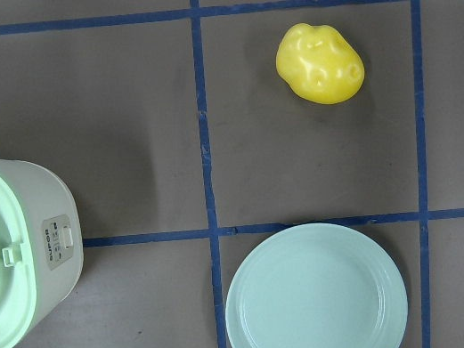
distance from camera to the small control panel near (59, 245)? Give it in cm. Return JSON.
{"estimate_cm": 37}
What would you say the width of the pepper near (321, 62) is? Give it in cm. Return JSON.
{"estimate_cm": 9}
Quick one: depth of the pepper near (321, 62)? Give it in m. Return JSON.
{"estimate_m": 0.41}
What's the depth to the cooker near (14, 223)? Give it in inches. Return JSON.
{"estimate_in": 12}
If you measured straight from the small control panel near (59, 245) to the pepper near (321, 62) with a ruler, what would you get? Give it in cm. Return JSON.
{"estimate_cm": 30}
